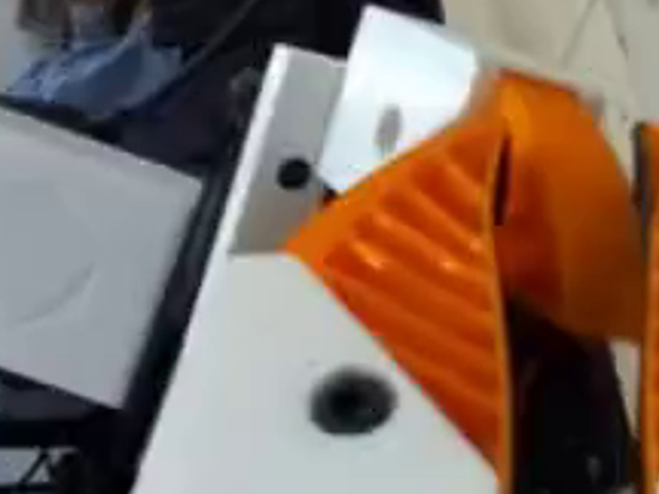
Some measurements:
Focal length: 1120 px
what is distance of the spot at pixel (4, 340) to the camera About 29 cm.
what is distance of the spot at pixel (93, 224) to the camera About 29 cm.
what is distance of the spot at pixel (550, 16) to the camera About 50 cm.
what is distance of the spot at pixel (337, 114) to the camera About 26 cm.
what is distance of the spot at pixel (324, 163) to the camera About 26 cm.
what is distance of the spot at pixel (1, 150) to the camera About 28 cm.
